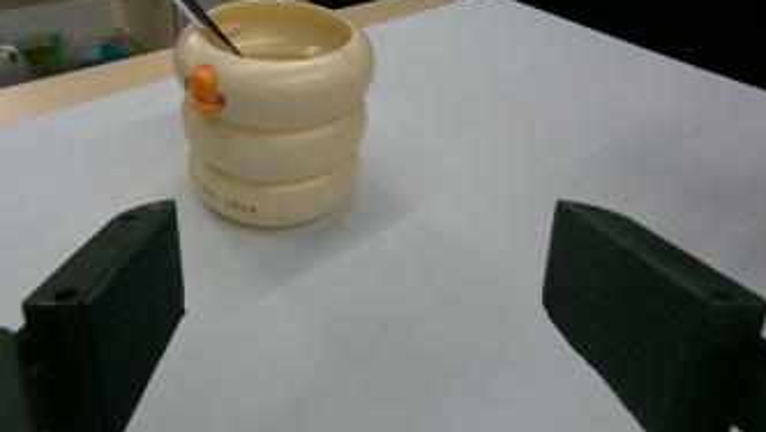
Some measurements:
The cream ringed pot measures nine centimetres across.
